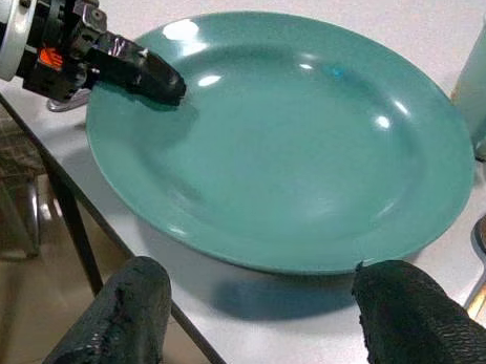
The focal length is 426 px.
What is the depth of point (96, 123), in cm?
24.2
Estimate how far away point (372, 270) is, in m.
0.091
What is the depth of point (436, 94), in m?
0.280
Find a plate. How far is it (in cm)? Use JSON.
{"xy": [276, 132], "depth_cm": 28.5}
